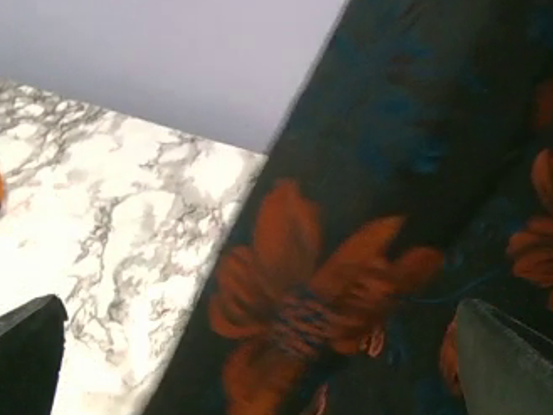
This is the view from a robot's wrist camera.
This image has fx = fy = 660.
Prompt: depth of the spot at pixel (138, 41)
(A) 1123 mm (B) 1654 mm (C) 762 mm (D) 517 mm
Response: C

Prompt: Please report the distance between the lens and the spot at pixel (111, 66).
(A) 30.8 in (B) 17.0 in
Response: A

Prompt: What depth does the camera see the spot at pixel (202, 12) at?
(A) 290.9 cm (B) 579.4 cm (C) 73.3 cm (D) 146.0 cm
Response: C

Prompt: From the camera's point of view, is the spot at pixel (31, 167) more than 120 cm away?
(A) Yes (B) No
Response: B

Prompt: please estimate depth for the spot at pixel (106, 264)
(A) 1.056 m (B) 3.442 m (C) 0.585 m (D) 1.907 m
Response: C

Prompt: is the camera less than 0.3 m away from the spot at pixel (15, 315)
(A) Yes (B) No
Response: A

